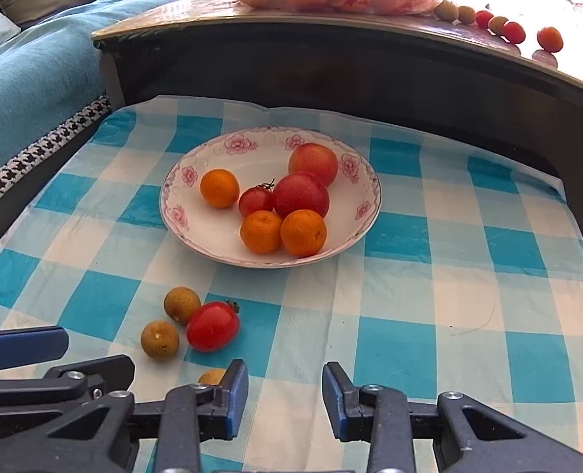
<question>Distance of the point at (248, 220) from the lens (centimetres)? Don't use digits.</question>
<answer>Twenty-eight centimetres</answer>
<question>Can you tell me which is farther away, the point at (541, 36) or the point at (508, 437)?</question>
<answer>The point at (541, 36)</answer>
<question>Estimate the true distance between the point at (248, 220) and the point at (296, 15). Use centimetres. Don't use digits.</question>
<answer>Twenty centimetres</answer>
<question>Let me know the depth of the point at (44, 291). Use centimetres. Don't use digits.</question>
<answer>Twenty-six centimetres</answer>
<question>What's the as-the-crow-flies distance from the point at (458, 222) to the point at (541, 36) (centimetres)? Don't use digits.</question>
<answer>Twenty-nine centimetres</answer>
